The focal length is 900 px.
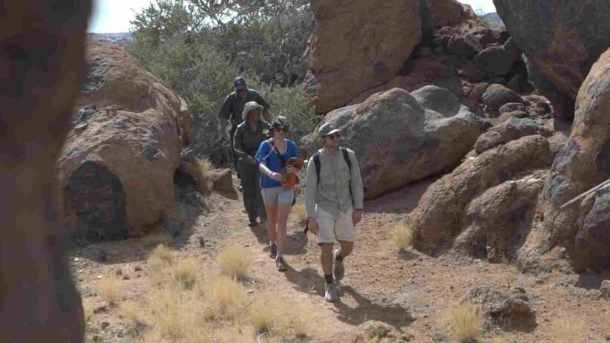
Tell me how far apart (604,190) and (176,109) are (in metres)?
8.29

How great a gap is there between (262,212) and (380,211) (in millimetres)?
1707

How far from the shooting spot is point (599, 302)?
8595mm

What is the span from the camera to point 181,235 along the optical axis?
494 inches

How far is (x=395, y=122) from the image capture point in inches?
528

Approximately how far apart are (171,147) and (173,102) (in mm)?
2073

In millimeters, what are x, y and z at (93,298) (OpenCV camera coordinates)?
(-2183, 1309, 9379)

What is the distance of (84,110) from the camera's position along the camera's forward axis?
13.0 metres

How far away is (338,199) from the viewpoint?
30.1 feet

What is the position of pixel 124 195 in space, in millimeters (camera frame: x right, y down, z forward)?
(-2422, 323, 12139)

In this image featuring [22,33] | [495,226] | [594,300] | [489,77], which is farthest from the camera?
[489,77]

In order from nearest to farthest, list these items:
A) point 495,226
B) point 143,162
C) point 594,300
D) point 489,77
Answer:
point 594,300 → point 495,226 → point 143,162 → point 489,77

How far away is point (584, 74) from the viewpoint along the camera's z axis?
1249 cm

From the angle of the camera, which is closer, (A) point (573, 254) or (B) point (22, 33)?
(B) point (22, 33)

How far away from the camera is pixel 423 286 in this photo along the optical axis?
9.79 meters

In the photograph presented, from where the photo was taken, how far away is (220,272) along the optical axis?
1049 centimetres

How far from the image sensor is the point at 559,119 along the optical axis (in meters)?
13.8

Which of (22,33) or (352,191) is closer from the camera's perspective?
(22,33)

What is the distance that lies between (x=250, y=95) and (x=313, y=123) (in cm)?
425

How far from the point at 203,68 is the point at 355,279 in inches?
376

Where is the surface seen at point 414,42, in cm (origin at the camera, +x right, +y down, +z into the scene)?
(224, -263, 1830)

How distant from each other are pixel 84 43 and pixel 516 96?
14801 mm

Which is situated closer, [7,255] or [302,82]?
[7,255]
